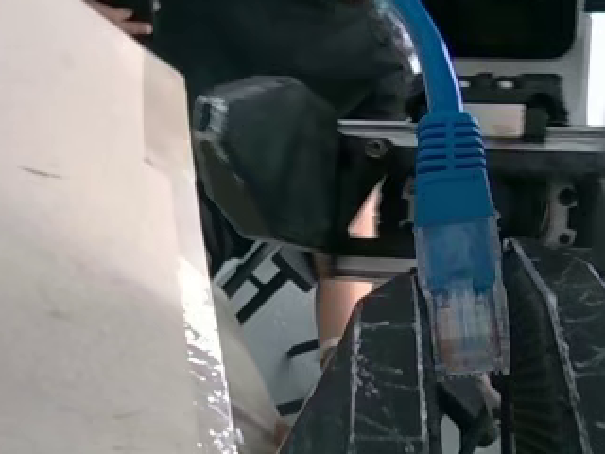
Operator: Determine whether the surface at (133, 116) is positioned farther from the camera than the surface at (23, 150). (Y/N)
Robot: Y
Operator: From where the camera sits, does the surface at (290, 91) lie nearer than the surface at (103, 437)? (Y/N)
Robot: Y
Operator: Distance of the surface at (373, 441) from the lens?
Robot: ~0.06 meters
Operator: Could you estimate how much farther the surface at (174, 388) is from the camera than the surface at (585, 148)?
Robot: ~0.18 meters
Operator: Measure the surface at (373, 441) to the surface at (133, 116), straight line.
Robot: ~0.50 meters
